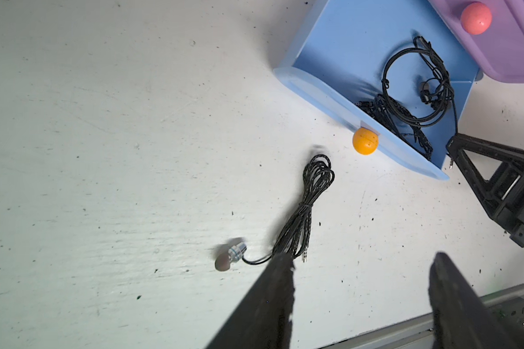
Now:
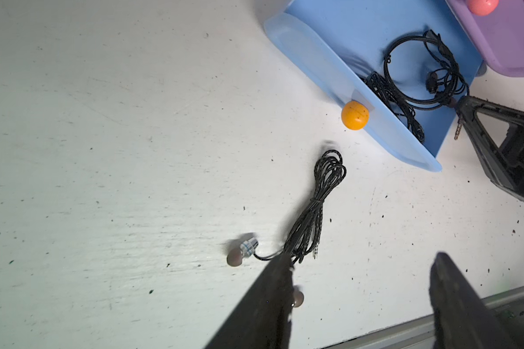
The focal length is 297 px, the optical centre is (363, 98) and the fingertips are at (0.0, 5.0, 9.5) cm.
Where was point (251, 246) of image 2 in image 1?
[239, 251]
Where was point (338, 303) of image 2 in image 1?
[328, 305]
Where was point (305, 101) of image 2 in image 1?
[294, 107]
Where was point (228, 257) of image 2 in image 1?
[216, 262]
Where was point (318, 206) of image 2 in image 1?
[306, 210]
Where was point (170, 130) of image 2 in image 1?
[157, 137]
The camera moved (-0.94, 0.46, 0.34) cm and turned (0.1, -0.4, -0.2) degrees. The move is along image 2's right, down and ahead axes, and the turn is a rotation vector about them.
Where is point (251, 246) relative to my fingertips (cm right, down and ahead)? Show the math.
Same point in image 1: (239, 251)
Lens distortion: small
With the camera's turn undone = (239, 251) rotated by (-0.1, 0.4, 0.2) degrees = (241, 251)
Parallax in x = 241 - 251 = -10 px
Pixels from centre = 241 - 363 = -122 px
Depth = (focal length · move right - pixels from centre · move ahead) / parallax = (297 · (-0.94) - (-122) · 0.34) / (-10) = (-279.18 - (-41.48)) / (-10) = -237.7 / (-10) = 23.8 cm
Right of the camera ≈ -9.0 cm
Down from the camera ≈ 11.1 cm
From the fingertips = (right, down, depth) - fingertips = (-9.0, 11.1, 23.8) - (0.0, 5.0, 9.5) = (-9.0, 6.1, 14.3) cm
Is that point where the fingertips would close? no
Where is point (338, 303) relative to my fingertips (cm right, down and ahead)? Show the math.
Same point in image 1: (328, 305)
Lens distortion: small
With the camera's turn undone = (328, 305) rotated by (-0.1, 0.4, 0.2) degrees = (329, 305)
Parallax in x = 329 - 338 = -9 px, too small to triangulate
Estimated depth ≈ 29.3 cm
Right of the camera ≈ -2.4 cm
Down from the camera ≈ 18.9 cm
From the fingertips = (right, down, depth) - fingertips = (-2.4, 18.9, 29.3) - (0.0, 5.0, 9.5) = (-2.4, 13.9, 19.8) cm
Is that point where the fingertips would close? no
